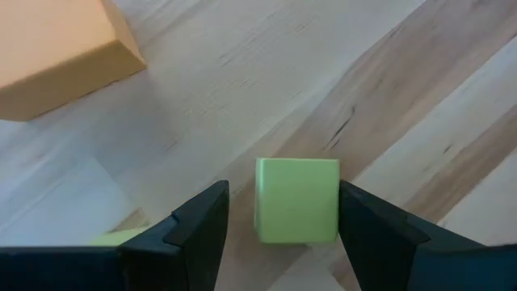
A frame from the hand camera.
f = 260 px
Prompt: How far apart are the fingertips and the yellow-green block at (296, 200)?
Response: 1.4 centimeters

